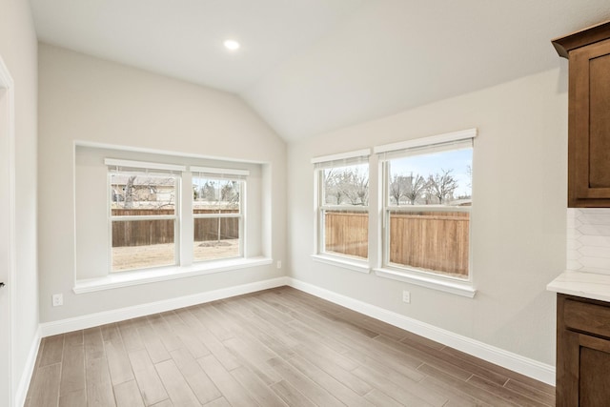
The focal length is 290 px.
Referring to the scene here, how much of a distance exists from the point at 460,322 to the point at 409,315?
0.54 meters

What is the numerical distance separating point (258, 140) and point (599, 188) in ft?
12.8

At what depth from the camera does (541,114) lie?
7.55 feet

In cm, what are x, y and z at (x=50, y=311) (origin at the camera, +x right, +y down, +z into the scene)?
(-265, 112, 306)

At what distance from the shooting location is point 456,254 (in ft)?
9.68

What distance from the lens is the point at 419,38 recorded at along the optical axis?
251cm

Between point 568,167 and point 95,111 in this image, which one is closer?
point 568,167

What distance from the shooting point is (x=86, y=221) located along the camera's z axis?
11.4 ft

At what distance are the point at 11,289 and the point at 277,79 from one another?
3217 millimetres

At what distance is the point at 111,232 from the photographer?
12.2 ft

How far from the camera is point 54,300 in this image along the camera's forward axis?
3.08 m

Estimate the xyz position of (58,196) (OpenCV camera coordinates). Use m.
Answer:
(-2.58, -0.07, 3.08)

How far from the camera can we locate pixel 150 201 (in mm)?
4023

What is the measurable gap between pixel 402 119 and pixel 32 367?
4118 mm

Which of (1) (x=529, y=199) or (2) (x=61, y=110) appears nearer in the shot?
(1) (x=529, y=199)

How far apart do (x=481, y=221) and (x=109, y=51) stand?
4.17 m

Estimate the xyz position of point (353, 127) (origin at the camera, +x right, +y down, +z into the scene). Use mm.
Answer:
(627, -993, 3832)

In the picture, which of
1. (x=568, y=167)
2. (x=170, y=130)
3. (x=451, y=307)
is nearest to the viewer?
(x=568, y=167)

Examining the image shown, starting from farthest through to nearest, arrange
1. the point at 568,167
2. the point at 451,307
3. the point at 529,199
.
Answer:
the point at 451,307 > the point at 529,199 > the point at 568,167

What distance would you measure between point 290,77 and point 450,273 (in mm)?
2872

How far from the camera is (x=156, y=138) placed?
12.1 feet

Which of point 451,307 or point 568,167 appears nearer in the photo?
point 568,167

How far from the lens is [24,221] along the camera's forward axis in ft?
7.44
